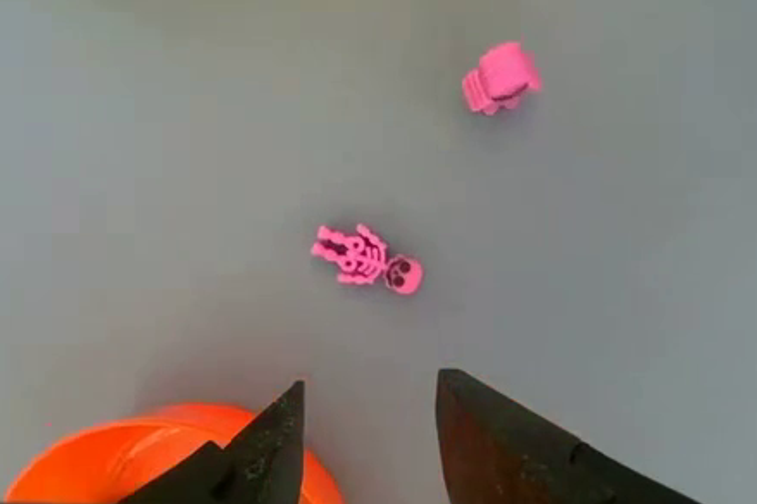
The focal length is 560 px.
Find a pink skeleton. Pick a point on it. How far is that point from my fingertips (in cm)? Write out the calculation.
Where the fingertips would meet: at (356, 398), depth ≈ 11.0 cm
Pink skeleton: at (356, 252), depth ≈ 17.1 cm
Forward = object depth - fingertip depth = 17.1 - 11.0 = 6.1 cm
Right of the fingertips ≈ 0.6 cm
Down from the fingertips ≈ -3.4 cm
Distance = √(forward² + right² + down²) = √(6.1² + 0.6² + (-3.4)²) = 7.0 cm
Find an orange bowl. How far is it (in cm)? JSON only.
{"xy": [102, 461], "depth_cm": 18.8}
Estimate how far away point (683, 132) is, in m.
0.162
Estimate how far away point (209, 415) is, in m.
0.178
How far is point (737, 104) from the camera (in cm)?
15.9
